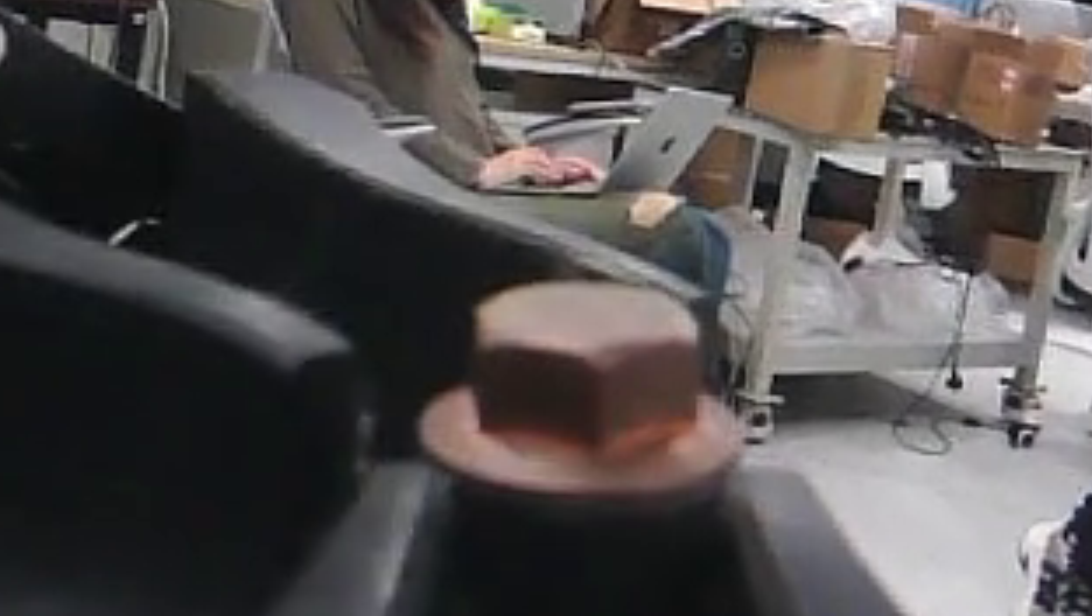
Question: Tell me how far into the scene the box at 820,85 sits, measured from the camera. Measure in m.
Answer: The camera is 3.71 m from the box at 820,85.

Question: Planning a pinch grasp on the box at 820,85: how wide is it? Measure in m.
Answer: Close to 0.21 m.

Question: how long the box at 820,85 is? Measure in m.
Answer: About 0.30 m, I think.

